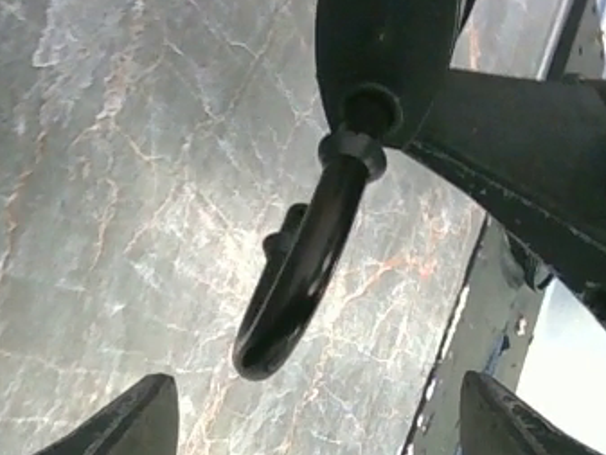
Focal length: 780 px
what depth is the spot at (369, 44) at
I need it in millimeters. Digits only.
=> 144
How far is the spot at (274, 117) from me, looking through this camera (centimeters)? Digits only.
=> 25.3
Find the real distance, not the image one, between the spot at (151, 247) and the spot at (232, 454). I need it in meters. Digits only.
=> 0.078
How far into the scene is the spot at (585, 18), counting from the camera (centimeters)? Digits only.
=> 51.8
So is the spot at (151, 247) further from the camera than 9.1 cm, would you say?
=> Yep
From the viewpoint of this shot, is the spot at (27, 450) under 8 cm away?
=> Nope
